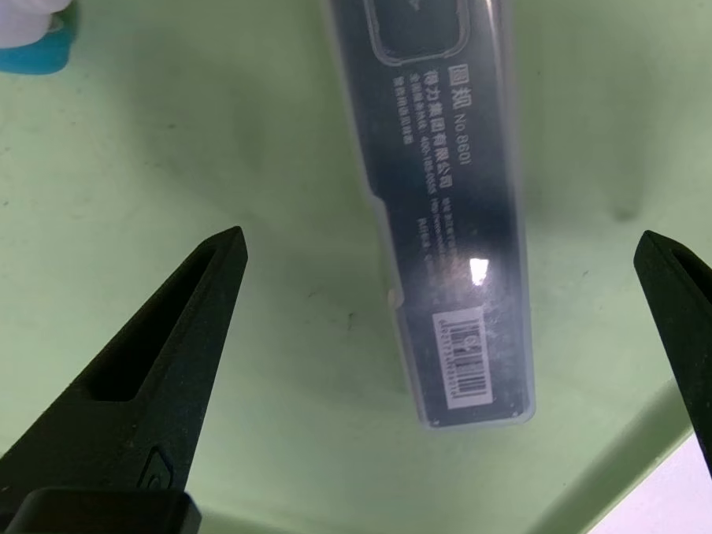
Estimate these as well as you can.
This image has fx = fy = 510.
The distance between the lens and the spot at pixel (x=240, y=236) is 124mm.
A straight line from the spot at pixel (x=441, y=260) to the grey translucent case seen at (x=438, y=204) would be 15mm long.
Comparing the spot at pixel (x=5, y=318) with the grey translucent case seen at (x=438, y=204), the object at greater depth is the spot at pixel (x=5, y=318).
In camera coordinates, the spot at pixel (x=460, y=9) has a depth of 95mm.
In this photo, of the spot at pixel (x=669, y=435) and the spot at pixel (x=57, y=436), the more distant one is the spot at pixel (x=669, y=435).
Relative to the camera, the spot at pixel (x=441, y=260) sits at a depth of 122mm.
